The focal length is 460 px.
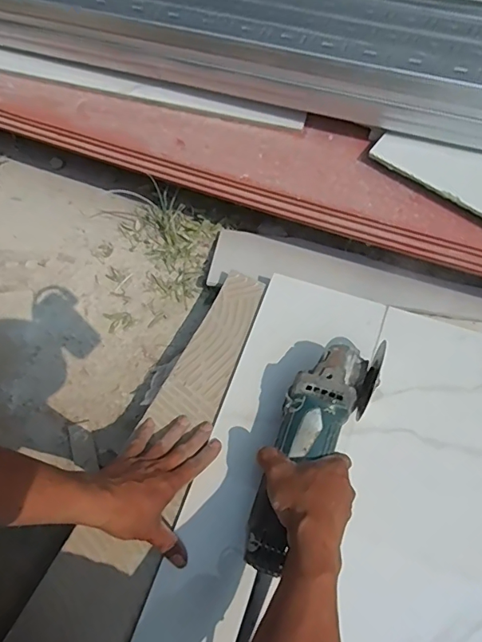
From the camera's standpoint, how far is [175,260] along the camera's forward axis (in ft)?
2.431

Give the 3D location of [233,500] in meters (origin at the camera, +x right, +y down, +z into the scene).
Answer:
(-0.008, 0.195, 0.483)

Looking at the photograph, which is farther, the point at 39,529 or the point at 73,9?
the point at 73,9

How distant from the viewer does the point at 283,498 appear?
1.272 feet

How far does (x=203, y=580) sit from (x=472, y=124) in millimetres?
593

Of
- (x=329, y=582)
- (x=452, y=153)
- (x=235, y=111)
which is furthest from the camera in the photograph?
(x=235, y=111)

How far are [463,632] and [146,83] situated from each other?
0.761 metres

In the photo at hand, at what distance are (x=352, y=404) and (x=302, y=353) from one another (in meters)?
0.121

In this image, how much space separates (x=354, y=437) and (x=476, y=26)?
49.5 cm

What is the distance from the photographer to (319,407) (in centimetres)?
46.4

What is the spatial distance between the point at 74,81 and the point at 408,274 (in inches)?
22.20

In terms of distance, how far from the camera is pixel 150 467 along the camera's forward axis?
46.4 cm

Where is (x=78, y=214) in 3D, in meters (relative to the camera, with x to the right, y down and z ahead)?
(-0.272, -0.174, 0.792)

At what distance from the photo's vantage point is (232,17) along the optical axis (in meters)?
0.604

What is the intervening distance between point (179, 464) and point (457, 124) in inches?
20.00

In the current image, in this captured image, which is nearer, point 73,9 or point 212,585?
point 212,585

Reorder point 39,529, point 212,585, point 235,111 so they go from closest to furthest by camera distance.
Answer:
point 212,585 < point 39,529 < point 235,111

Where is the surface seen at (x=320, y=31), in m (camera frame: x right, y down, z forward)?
(0.090, -0.331, 0.586)

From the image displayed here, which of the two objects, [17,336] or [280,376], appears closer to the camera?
[280,376]

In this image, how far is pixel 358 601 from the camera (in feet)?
1.463

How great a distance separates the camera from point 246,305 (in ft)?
2.024

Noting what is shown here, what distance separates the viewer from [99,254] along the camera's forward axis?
0.750 metres

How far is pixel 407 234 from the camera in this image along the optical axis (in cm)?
59.3
